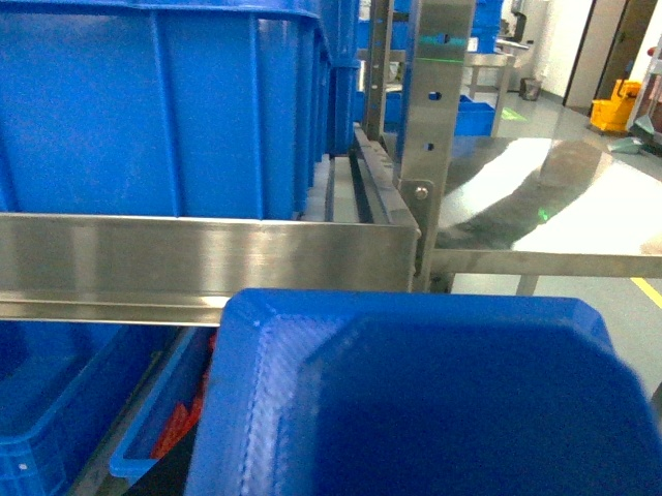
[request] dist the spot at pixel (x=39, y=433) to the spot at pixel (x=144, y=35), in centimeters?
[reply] 62.3 cm
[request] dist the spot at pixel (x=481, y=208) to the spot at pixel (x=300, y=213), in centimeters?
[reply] 45.4 cm
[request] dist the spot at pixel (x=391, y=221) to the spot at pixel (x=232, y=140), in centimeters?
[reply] 13.6 cm
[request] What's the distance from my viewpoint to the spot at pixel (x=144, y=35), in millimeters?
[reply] 276 mm
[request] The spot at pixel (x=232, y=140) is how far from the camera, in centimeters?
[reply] 30.4 cm
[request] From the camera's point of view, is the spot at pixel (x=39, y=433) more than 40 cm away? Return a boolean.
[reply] True
